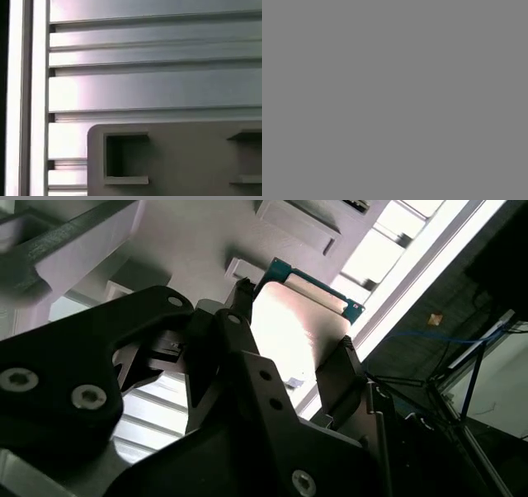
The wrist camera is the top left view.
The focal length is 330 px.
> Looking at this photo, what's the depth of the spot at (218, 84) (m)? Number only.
0.274
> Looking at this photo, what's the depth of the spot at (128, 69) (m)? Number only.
0.283
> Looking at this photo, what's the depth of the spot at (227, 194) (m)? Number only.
0.247
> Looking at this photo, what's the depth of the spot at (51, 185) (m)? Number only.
0.261
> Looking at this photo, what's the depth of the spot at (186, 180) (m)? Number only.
0.251
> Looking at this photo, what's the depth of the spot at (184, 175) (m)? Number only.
0.251
